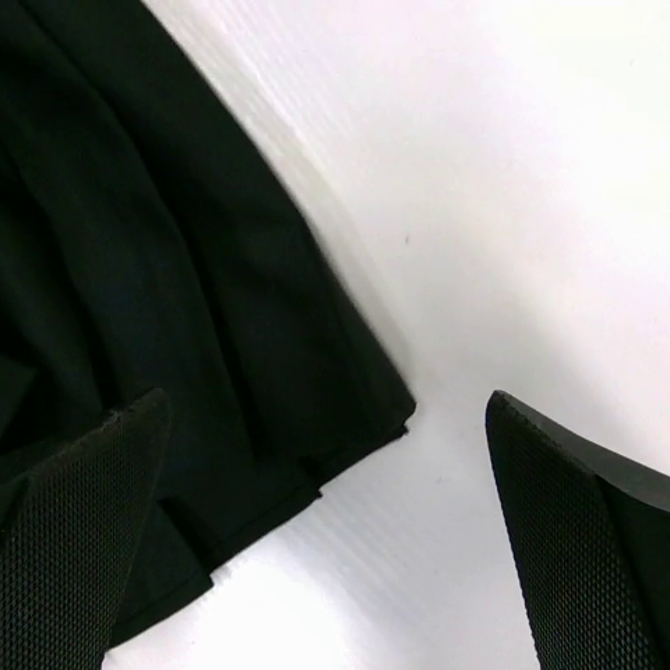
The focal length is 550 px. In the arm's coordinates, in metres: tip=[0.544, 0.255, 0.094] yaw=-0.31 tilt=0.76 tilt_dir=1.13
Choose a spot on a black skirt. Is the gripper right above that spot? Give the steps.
Black skirt: pixel (98, 244)
Spot straight below the gripper: (313, 360)
Gap right in the picture ~ -0.079 m
Gap up in the picture ~ 0.045 m
Picture right, in the arm's axes = (cos(yaw), sin(yaw)) = (cos(-0.31), sin(-0.31)) = (0.952, -0.305)
Picture up, in the arm's axes = (-sin(yaw), cos(yaw)) = (0.305, 0.952)
Move = gap right * picture right + gap up * picture up = -0.079 * (0.952, -0.305) + 0.045 * (0.305, 0.952) = (-0.061, 0.067) m
New position = tip + move = (0.544, 0.255) + (-0.061, 0.067) = (0.483, 0.322) m
Length of the move = sqrt((-0.061)**2 + 0.067**2) = 0.091 m
Lined up (within 0.02 m)? 0.091 >= 0.02, so no
